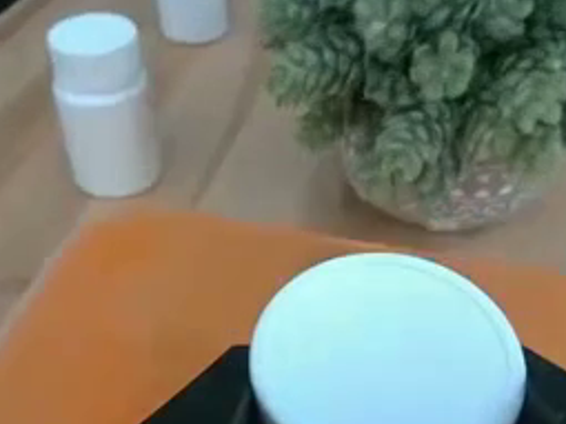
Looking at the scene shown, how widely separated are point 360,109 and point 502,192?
7.1 centimetres

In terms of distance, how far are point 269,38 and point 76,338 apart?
126 mm

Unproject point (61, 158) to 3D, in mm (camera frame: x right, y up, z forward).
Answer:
(-105, 25, 353)

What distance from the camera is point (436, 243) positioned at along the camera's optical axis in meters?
0.300

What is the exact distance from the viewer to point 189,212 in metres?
0.319

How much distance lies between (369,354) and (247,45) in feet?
1.208

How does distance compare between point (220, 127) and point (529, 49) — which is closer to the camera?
point (529, 49)

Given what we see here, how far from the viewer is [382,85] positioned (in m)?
0.233

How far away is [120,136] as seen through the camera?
0.311 m

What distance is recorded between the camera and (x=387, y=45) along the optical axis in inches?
8.83

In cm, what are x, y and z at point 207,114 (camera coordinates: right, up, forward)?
(-3.9, 5.0, 38.2)

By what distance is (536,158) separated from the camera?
0.237m

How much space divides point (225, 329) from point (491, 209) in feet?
0.377

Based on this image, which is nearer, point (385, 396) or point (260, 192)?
point (385, 396)

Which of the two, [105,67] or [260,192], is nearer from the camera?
[105,67]

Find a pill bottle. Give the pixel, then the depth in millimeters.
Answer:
[389,400], 86 millimeters

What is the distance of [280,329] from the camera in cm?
9.4

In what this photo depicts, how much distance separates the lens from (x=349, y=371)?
0.293 ft
